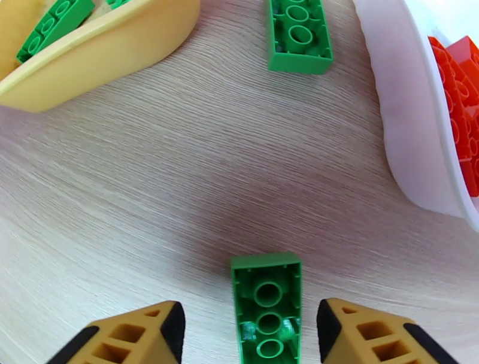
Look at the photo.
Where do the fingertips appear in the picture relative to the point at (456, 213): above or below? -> below
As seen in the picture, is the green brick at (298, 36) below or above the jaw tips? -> above
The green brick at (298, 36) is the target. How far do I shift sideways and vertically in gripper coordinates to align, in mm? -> 26 millimeters right, 105 millimeters up
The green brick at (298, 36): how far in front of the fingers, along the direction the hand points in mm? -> 82 millimeters
